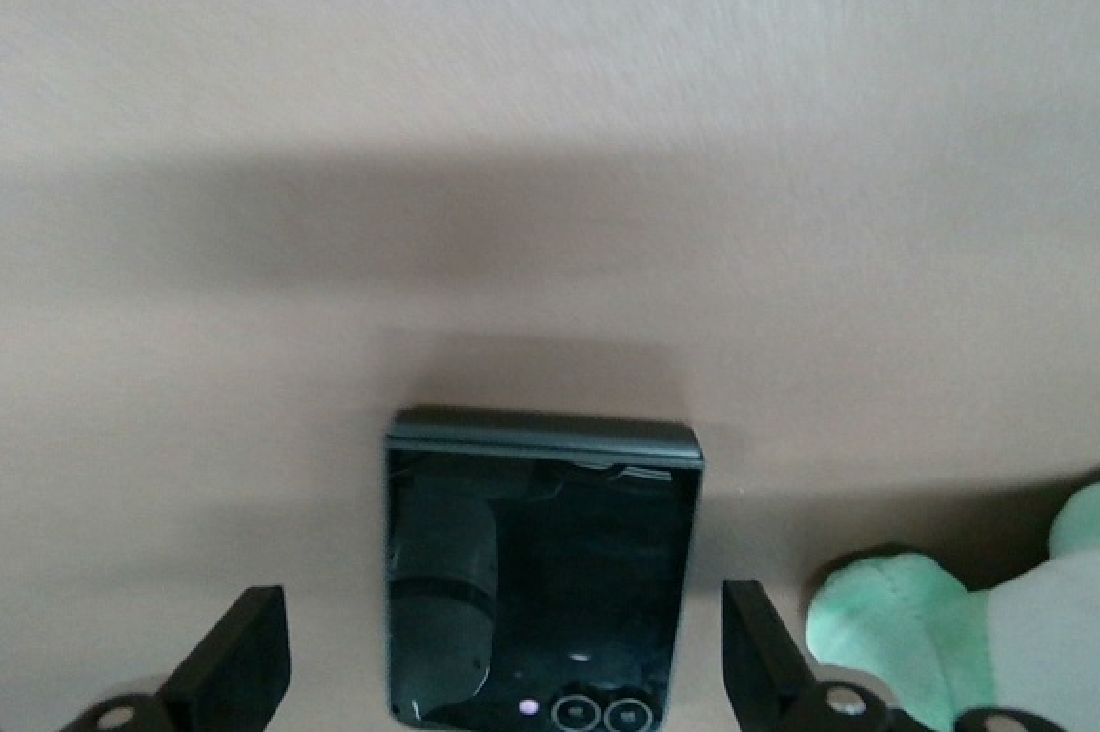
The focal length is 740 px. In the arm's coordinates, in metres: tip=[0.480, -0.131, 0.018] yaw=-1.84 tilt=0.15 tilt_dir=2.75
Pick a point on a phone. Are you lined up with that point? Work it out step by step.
Phone: pixel (540, 572)
Where the gripper would land: (506, 582)
Offset right in the image ≈ 0.008 m
Offset up in the image ≈ 0.002 m
Image right, in the arm's axes = (cos(yaw), sin(yaw)) = (cos(-1.84), sin(-1.84)) = (-0.266, -0.964)
Image up, in the arm's axes = (-sin(yaw), cos(yaw)) = (0.964, -0.266)
Move = offset right × image right + offset up × image up = 0.008 × (-0.266, -0.964) + 0.002 × (0.964, -0.266) = (0.000, -0.008) m
New position = tip + move = (0.480, -0.131) + (0.000, -0.008) = (0.480, -0.139) m
Distance to move = √(0.000² + (-0.008)²) = 0.008 m
Lined up (within 0.02 m)? 0.008 < 0.02, so yes
